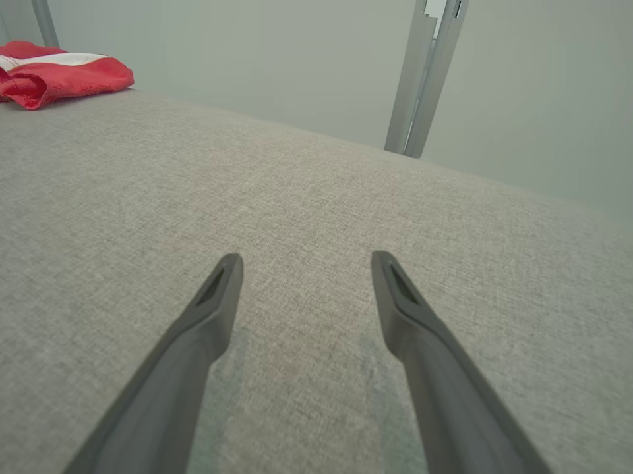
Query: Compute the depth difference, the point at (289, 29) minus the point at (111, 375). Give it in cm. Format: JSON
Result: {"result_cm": 48.6}
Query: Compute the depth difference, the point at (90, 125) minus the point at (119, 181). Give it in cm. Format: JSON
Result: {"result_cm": 7.4}
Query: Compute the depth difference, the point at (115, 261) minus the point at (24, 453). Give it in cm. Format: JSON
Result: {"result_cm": 5.8}
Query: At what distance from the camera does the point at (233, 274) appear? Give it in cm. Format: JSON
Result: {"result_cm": 9.6}
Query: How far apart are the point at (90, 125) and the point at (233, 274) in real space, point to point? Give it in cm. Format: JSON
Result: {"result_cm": 26.8}
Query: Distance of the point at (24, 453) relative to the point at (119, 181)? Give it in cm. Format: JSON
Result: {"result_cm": 15.3}
